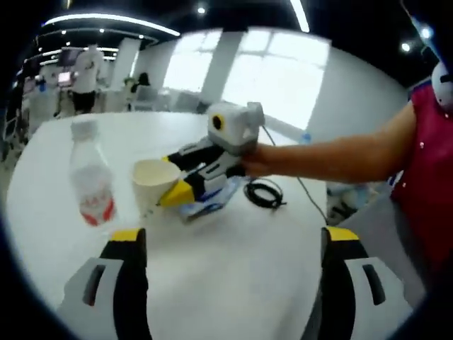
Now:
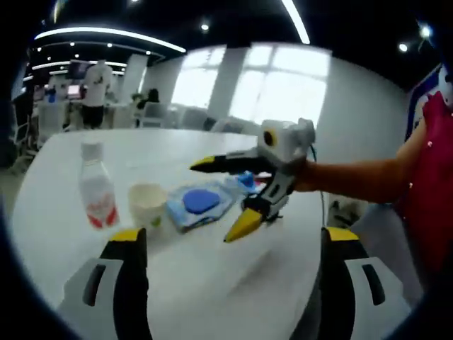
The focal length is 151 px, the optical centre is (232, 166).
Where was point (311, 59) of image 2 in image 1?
[309, 46]
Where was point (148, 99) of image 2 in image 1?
[139, 83]
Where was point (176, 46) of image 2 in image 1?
[170, 30]
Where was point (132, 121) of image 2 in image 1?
[124, 105]
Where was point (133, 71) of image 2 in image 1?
[125, 56]
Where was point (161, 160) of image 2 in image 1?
[157, 143]
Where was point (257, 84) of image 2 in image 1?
[253, 69]
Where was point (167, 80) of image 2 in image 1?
[159, 64]
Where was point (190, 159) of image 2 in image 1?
[187, 141]
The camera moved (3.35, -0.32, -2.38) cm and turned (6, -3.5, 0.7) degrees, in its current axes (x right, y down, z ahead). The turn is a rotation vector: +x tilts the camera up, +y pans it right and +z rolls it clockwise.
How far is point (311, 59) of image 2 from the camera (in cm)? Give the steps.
Same point in image 1: (309, 46)
Lens distortion: too large to triangulate
Depth ≈ 192.2 cm
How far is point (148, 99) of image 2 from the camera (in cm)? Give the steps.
Same point in image 1: (139, 83)
Lens distortion: too large to triangulate
Depth ≈ 238.4 cm
